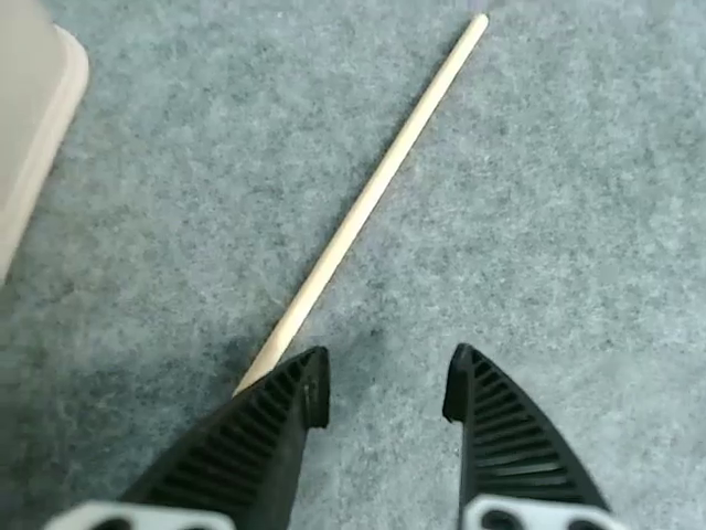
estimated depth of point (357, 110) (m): 0.166
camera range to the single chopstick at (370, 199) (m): 0.154
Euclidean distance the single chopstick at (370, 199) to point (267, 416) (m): 0.078
